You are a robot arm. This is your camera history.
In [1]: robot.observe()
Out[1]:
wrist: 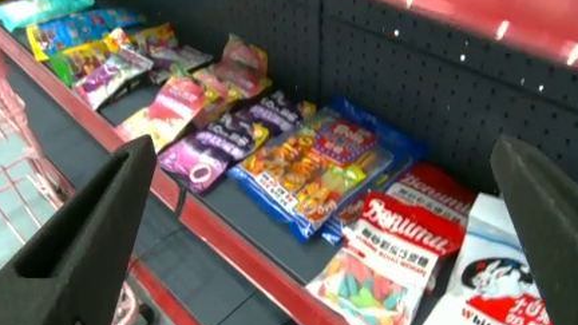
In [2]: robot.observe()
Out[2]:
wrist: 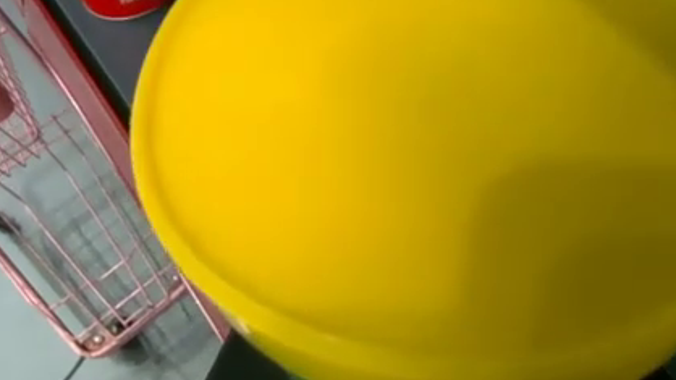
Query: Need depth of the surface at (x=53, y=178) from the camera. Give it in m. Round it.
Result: 1.45m
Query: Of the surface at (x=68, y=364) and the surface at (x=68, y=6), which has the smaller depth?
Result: the surface at (x=68, y=6)
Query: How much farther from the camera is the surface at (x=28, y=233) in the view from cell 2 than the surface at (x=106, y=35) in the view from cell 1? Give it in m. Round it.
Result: 0.39m
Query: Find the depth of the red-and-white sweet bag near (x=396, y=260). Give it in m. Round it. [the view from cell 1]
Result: 0.52m
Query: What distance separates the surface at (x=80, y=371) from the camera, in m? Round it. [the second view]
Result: 1.27m
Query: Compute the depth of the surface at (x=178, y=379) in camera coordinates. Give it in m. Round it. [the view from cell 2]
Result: 1.23m
